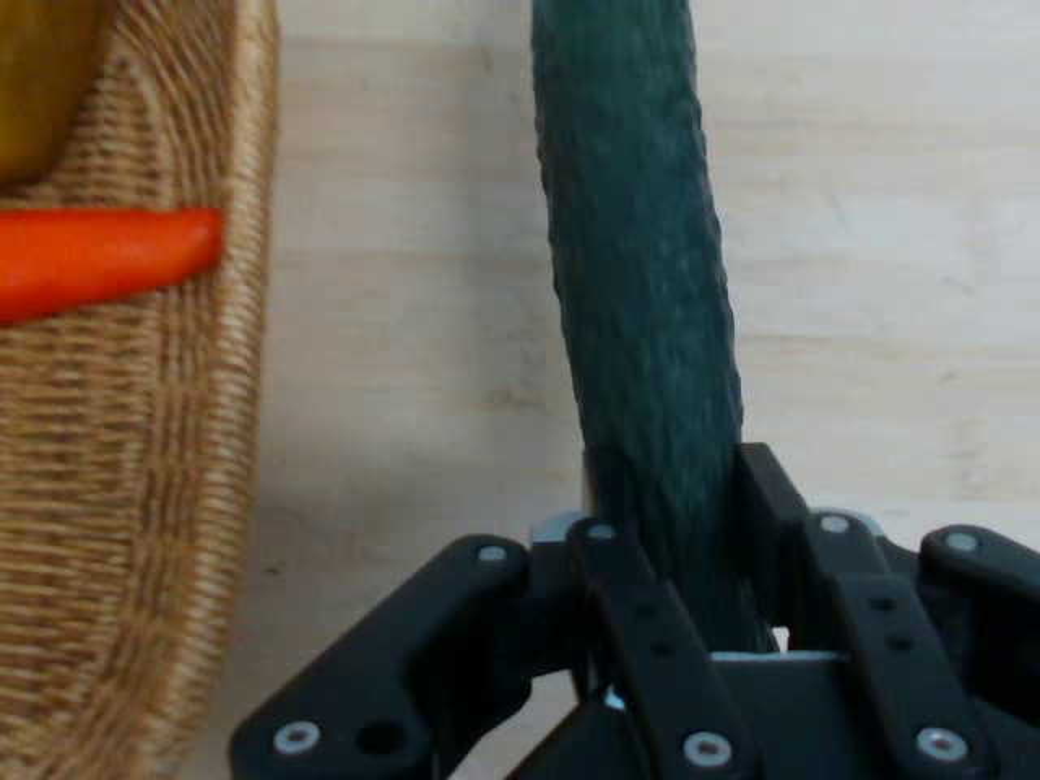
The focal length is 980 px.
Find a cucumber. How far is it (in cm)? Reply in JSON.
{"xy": [636, 291], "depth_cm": 19.3}
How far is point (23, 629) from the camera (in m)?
0.265
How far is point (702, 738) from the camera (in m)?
0.096
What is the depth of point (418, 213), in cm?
30.7
